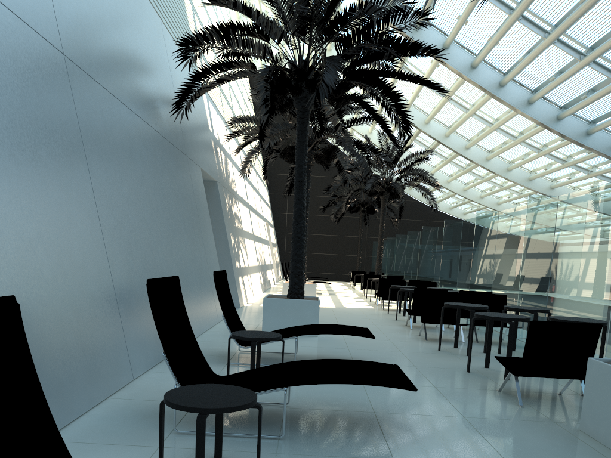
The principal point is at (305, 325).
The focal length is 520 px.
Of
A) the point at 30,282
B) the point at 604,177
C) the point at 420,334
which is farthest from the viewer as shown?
the point at 604,177

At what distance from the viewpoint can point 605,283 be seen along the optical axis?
731 cm

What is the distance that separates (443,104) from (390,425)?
16751 millimetres

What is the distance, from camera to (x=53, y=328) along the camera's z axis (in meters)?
4.01

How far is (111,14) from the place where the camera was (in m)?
6.78

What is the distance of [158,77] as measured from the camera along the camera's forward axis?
8.78m

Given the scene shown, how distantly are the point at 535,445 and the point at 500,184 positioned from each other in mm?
22461

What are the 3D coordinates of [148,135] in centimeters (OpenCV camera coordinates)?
(-229, -277, 757)

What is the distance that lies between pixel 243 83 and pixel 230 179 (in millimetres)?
14335

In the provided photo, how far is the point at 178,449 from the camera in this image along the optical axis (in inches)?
142

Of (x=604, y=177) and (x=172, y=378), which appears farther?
(x=604, y=177)

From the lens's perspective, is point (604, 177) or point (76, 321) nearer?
point (76, 321)

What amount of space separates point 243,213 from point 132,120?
433 inches

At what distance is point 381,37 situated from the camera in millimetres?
7792

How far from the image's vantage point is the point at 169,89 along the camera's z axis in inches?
374

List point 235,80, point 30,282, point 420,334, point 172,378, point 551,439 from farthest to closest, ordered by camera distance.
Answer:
point 235,80, point 420,334, point 172,378, point 551,439, point 30,282

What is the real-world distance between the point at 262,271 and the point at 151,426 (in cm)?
1712

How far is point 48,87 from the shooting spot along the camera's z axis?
461cm

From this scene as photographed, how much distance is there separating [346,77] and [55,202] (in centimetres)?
637

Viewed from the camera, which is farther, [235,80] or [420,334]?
[235,80]

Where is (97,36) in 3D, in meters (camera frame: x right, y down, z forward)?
(-2.44, -3.40, 6.11)

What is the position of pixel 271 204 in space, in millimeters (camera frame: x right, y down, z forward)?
(-2181, -7827, 33658)

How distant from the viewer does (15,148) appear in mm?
3896
